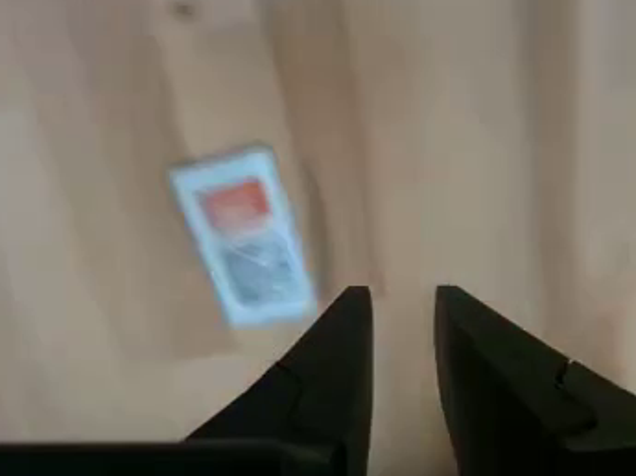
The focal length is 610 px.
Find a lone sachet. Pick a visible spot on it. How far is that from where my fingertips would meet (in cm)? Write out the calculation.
Where the fingertips would meet: at (416, 318), depth ≈ 10.9 cm
Lone sachet: at (244, 233), depth ≈ 20.9 cm
Ahead = object depth - fingertip depth = 20.9 - 10.9 = 10.0 cm
Right of the fingertips ≈ -5.0 cm
Down from the fingertips ≈ -1.3 cm
Total distance = sqrt(ahead^2 + right^2 + down^2) = sqrt(10.0^2 + (-5.0)^2 + (-1.3)^2) = 11.3 cm
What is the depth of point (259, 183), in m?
0.202
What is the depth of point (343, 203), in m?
0.207
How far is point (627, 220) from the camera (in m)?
0.217
